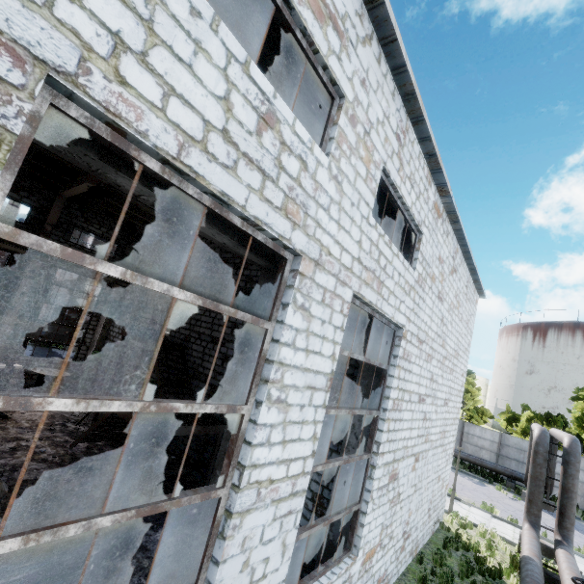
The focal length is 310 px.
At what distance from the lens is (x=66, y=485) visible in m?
8.68

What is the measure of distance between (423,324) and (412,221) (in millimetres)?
3052

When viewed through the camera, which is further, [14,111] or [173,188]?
[173,188]

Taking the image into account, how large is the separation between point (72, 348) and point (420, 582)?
35.1 metres

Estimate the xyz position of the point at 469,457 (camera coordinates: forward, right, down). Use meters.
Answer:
(25.68, 14.97, 13.94)

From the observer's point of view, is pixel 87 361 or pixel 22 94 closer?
pixel 22 94

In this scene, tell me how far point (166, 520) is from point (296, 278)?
8.29 metres

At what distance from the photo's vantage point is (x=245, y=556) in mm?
3761

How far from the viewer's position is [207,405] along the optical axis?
10.9ft

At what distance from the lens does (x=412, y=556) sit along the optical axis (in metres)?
10.4

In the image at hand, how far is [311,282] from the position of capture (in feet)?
14.4

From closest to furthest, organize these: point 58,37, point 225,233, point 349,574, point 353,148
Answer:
point 58,37 → point 225,233 → point 353,148 → point 349,574

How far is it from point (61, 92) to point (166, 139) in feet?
2.31

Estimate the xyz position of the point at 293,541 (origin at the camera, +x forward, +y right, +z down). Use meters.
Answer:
(4.57, 0.02, 3.76)

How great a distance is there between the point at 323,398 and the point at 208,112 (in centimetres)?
412

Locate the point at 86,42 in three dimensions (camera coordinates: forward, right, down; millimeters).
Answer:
(2111, -1385, -1674)

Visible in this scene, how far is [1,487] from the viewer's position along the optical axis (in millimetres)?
6756

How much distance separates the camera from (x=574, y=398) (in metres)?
30.5

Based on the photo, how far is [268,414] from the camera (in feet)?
12.7

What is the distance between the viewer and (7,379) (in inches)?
479

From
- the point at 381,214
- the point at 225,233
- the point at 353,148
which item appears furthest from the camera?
the point at 381,214

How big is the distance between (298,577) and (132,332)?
36.6 feet
